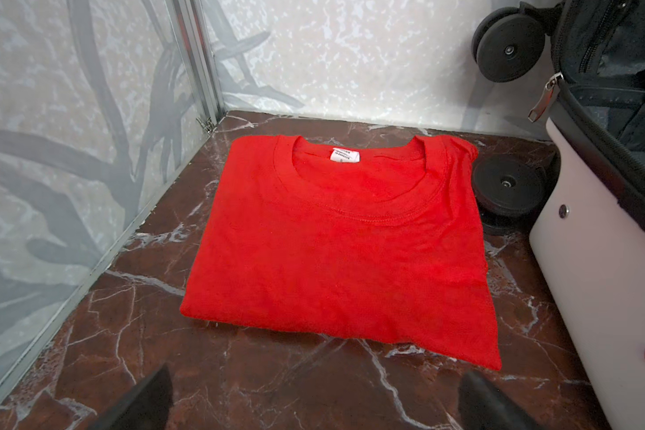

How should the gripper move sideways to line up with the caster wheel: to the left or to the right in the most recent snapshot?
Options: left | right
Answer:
right
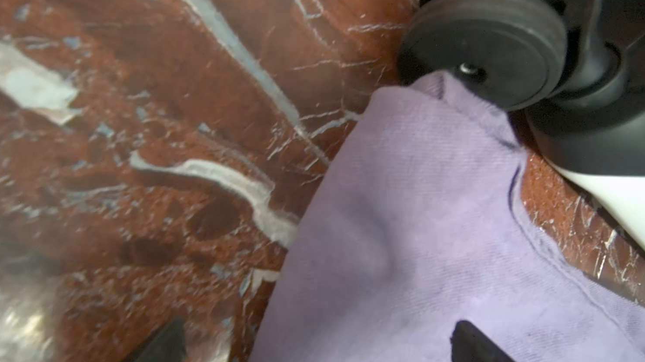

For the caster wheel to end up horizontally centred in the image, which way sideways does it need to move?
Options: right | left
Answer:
left
